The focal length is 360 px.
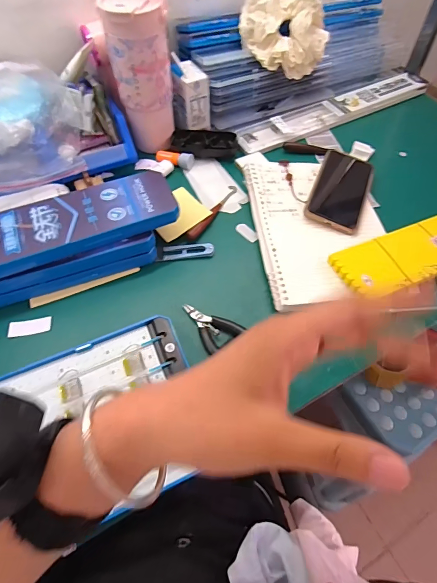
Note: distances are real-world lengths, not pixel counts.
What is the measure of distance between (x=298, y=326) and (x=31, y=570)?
0.201 metres

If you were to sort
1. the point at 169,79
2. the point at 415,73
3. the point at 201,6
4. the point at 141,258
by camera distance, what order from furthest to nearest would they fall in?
the point at 415,73 > the point at 201,6 > the point at 169,79 > the point at 141,258

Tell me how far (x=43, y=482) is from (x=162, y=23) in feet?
1.734

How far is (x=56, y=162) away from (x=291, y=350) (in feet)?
1.629

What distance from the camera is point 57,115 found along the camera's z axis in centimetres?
50.6

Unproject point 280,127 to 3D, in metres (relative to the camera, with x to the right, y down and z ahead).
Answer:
(0.112, -0.298, 0.633)

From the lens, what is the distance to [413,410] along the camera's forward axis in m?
0.666

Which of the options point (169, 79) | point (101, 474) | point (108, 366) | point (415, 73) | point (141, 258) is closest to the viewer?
point (101, 474)

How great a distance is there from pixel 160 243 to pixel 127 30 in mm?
278

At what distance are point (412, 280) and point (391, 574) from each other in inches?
34.67

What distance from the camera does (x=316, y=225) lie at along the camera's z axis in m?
0.508

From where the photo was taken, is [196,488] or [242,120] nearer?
[196,488]

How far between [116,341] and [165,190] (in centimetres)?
20.3

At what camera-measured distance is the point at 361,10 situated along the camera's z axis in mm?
689

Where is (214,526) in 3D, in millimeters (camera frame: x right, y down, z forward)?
(-4, 281, 451)

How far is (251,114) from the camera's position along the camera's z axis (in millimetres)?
657

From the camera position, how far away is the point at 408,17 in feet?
2.388

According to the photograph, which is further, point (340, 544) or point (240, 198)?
point (240, 198)

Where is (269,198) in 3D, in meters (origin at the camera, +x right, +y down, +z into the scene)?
(0.076, -0.140, 0.528)

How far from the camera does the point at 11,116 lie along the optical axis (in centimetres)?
47.1

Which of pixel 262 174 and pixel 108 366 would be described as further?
pixel 262 174

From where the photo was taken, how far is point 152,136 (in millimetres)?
599

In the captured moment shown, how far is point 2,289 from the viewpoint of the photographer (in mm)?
452
